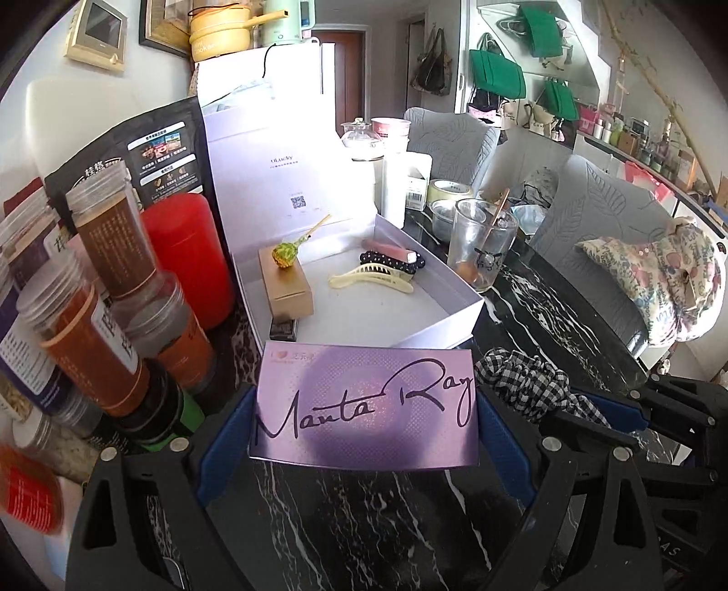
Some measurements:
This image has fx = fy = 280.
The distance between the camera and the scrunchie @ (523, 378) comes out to 113 mm.
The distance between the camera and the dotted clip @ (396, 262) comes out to 353 mm.
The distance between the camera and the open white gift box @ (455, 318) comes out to 261 mm.
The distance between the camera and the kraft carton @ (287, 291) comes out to 274 mm.
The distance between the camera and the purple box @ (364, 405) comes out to 100 mm.
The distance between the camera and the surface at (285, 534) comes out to 161 mm.
